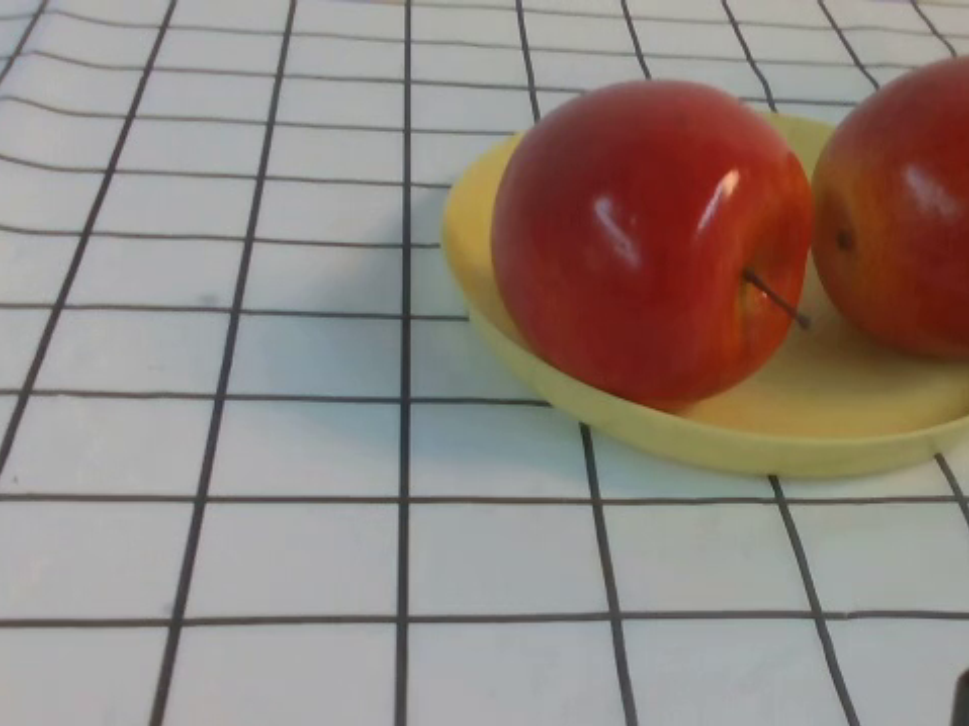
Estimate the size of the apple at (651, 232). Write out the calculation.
True span ≈ 7.9 cm
Opposite edges: (600, 388), (701, 84)
Span in the image = √((701 − 600)² + (388 − 84)²) = 320 px
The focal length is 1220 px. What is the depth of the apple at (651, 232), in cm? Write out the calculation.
Depth = focal length × true span ÷ span in the image = 1220 × 7.9 ÷ 320 = 30.1 cm
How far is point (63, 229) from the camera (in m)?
0.38
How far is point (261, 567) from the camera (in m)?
0.28
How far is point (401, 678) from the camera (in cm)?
26.3
